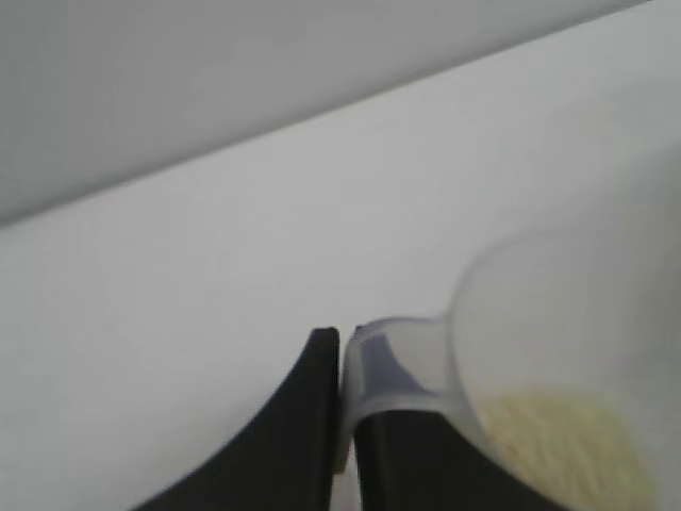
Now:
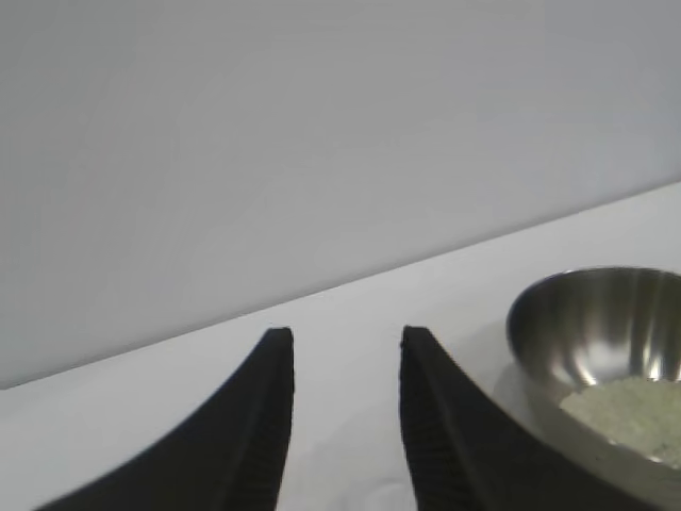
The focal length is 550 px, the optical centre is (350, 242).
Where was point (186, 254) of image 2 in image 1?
[94, 38]
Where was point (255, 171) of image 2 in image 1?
out of view
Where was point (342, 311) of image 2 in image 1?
[390, 131]
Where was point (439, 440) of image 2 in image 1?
on the gripper
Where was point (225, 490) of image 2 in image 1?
on the gripper
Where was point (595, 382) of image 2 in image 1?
out of view
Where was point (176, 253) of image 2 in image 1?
[72, 36]
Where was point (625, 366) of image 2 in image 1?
out of view
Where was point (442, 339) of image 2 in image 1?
[590, 158]
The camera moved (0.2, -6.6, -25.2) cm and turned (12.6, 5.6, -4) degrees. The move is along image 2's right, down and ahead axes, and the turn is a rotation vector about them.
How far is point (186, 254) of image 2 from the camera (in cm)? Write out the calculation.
Match in image 1: (94, 38)
Lens distortion: small
Corrected for the turn = (94, 38) rotated by (-12.6, -5.6, 4) degrees = (54, 142)
Shift in x = 54 - 186 = -132 px
Pixels from centre = 54 - 350 = -296 px
Depth = (focal length * move right - pixels from centre * move ahead) / shift = (550 * 0.2 - (-296) * (-25.2)) / (-132) = (110 - 7459.2) / (-132) = -7349.2 / (-132) = 55.7 cm
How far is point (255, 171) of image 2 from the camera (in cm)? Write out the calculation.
Match in image 1: out of view, so can't triangulate
Estimated depth ≈ 54.6 cm
